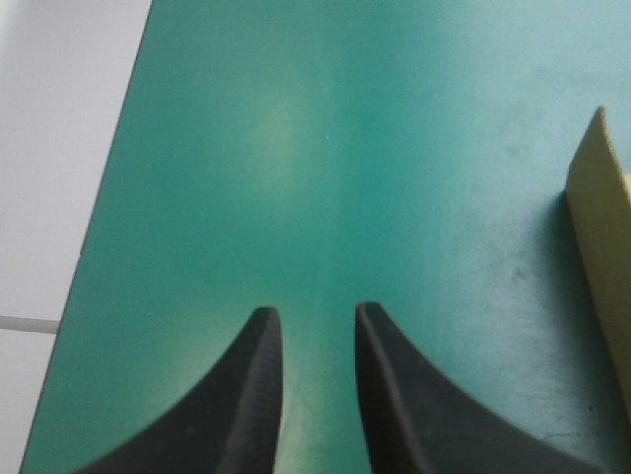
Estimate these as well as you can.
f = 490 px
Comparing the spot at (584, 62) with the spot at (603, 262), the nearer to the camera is the spot at (603, 262).
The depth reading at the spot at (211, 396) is 7.9 centimetres.
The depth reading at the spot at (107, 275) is 37.4 centimetres.
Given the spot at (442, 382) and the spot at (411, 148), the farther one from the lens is the spot at (411, 148).
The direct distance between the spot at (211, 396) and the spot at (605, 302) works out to 26.3 centimetres.
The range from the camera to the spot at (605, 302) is 27.1 centimetres.
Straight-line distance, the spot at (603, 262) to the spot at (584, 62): 14.7 centimetres.
